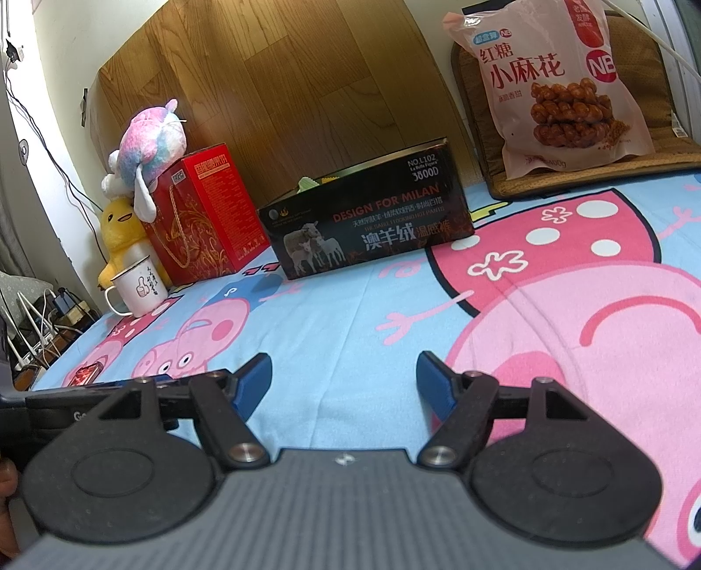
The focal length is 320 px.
The depth of the spot at pixel [464, 389] is ten centimetres.
From the viewpoint of this photo, the spot at pixel [202, 235] is forty-seven centimetres away.
The z-distance from the camera to the spot at pixel [562, 390] is eight centimetres.
Comparing how far the spot at pixel [186, 194] and the spot at pixel [310, 282] are from the camera, the nearer is the spot at pixel [310, 282].
The spot at pixel [366, 274] has a depth from the camera of twenty-nine centimetres.
The distance from the camera to the spot at pixel [93, 283] is seventy centimetres.
